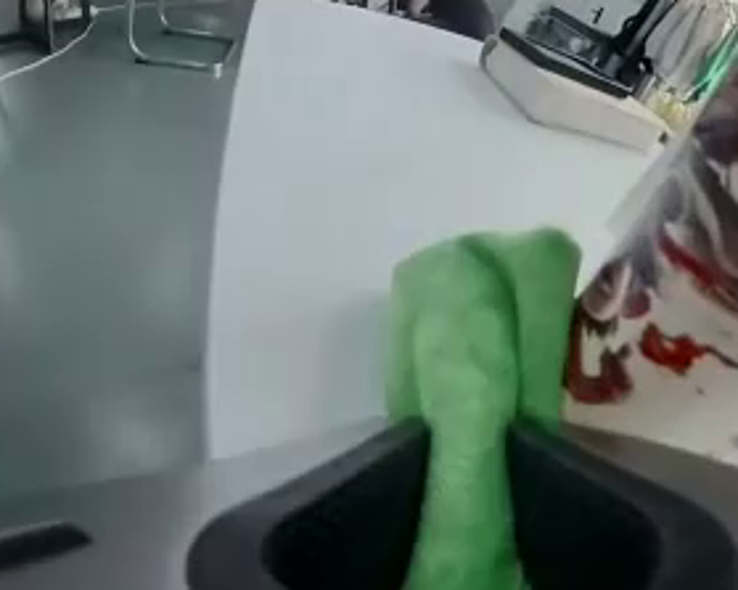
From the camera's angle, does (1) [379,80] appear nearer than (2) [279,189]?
No

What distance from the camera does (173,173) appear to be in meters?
1.359

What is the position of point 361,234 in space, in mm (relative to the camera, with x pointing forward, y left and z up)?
(187, 4, 28)

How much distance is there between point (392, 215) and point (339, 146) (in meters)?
0.064

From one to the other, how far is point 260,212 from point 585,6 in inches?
179.73

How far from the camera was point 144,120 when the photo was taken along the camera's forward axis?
1.490 m

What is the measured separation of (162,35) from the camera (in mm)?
1958

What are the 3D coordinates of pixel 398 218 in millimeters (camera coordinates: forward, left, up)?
(202, -14, 39)

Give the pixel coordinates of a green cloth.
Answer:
(466,477)

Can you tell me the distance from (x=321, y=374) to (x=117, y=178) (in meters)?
1.469

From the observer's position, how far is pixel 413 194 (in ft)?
0.716

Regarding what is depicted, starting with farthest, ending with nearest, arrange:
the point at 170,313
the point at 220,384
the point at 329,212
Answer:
the point at 170,313 → the point at 329,212 → the point at 220,384

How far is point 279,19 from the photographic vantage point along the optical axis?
36.6 centimetres

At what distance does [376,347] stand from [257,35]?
1.071 feet

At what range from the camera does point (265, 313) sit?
0.150 m

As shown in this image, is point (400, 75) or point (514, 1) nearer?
point (400, 75)

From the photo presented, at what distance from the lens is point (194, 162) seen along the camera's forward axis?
4.669 ft

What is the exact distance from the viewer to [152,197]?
126.8cm
